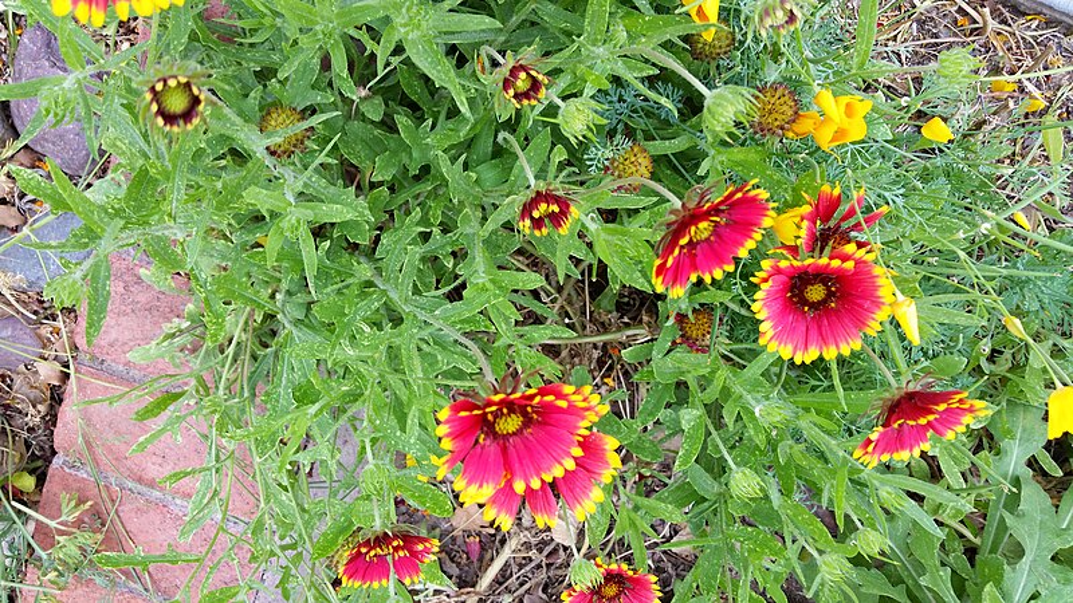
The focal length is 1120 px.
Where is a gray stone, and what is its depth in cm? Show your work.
Pixel: (23, 110)
Edges: (26, 31), (69, 173)
Size in pixels = √((69 - 26)² + (173 - 31)²) = 148 px
Actual size ≈ 11.4 cm
Distance from the camera = focal length · actual size / size in pixels = 1120 · 11.4 / 148 = 86.3 cm
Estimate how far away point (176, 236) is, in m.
0.626
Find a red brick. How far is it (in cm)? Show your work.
Pixel: (124, 433)
Edges: (65, 404), (255, 505)
Size in pixels = √((255 - 65)² + (505 - 404)²) = 215 px
Actual size ≈ 16.6 cm
Distance from the camera = focal length · actual size / size in pixels = 1120 · 16.6 / 215 = 86.5 cm
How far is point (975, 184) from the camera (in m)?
0.809
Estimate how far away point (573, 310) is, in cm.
82.4
